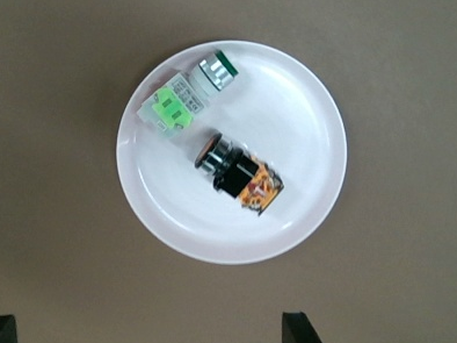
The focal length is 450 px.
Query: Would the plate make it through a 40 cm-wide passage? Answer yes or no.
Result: Yes
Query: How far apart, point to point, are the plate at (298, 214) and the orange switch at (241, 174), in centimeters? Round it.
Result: 7
